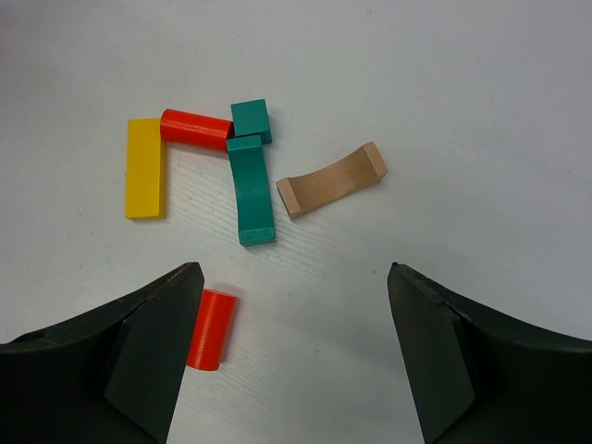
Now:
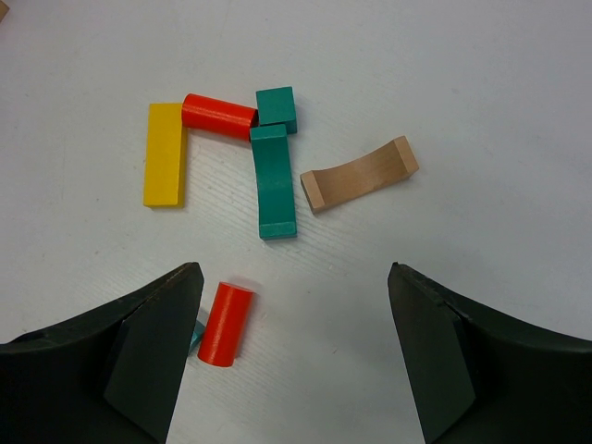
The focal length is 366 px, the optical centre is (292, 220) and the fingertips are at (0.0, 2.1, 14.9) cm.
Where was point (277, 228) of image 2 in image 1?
[256, 234]
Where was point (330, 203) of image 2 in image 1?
[306, 208]
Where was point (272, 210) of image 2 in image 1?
[251, 217]
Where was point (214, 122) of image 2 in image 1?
[191, 135]
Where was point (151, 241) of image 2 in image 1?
[134, 253]
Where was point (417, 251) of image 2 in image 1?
[393, 250]
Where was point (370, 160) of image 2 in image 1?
[342, 166]
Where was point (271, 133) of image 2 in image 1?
[247, 144]
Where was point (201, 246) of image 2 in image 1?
[183, 255]
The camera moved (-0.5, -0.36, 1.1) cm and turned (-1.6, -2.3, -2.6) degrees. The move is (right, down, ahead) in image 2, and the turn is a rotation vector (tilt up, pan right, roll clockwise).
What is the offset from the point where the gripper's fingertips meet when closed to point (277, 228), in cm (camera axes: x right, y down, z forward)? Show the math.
In image 1: (256, 234)
Lens distortion: small
Without the rotation = (256, 234) rotated by (1.6, 2.3, 2.6) degrees = (270, 222)
Shift in x = 270 − 277 = -7 px, too small to triangulate
Depth ≈ 23.6 cm
Right of the camera = (x − centre x) × depth / focal length = (277 − 292) × 23.6 / 366 = -1.0 cm
Down from the camera = (y − centre y) × depth / focal length = (228 − 220) × 23.6 / 366 = 0.5 cm
Offset = (right, down, depth) − fingertips = (-1.0, 0.5, 23.6) − (0.0, 2.1, 14.9) = (-1.0, -1.6, 8.7) cm
Is that point where the fingertips would close? no
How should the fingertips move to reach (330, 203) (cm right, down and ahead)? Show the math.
In image 1: (306, 208)
Lens distortion: small
Without the rotation = (306, 208) rotated by (1.6, 2.3, 2.6) degrees = (322, 199)
Shift in x = 322 − 330 = -8 px, too small to triangulate
Depth ≈ 24.1 cm
Right of the camera = (x − centre x) × depth / focal length = (330 − 292) × 24.1 / 366 = 2.5 cm
Down from the camera = (y − centre y) × depth / focal length = (203 − 220) × 24.1 / 366 = -1.1 cm
Offset = (right, down, depth) − fingertips = (2.5, -1.1, 24.1) − (0.0, 2.1, 14.9) = (2.5, -3.2, 9.2) cm
Is that point where the fingertips would close? no
